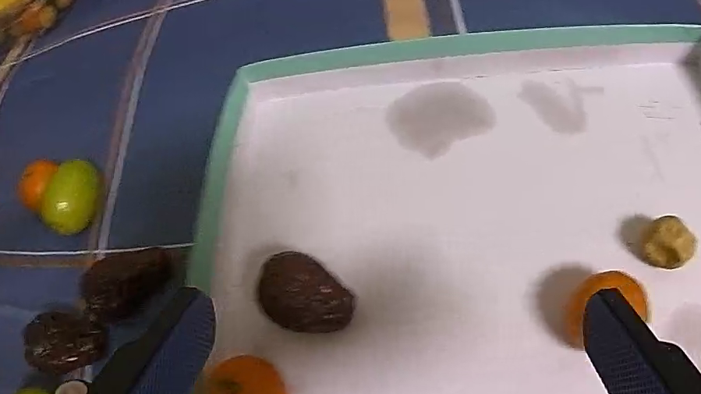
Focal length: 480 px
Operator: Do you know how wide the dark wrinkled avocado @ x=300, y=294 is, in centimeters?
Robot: 4.3 centimeters
